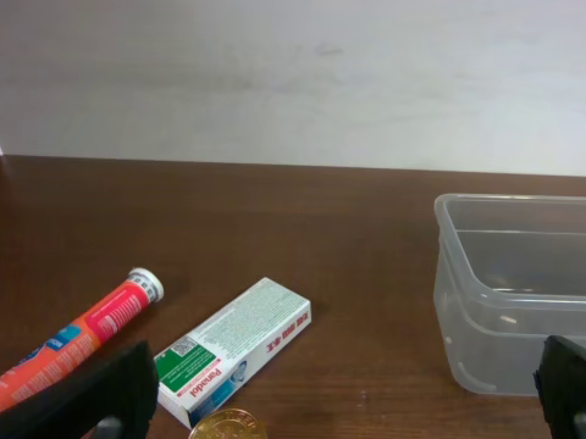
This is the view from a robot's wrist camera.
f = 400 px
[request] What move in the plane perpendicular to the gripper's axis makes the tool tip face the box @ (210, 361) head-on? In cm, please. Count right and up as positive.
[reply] [-9.5, -13.1]
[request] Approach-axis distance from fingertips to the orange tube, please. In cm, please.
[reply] 13.6
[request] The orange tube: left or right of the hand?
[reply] left
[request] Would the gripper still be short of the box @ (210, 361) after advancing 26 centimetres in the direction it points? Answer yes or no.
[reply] No.
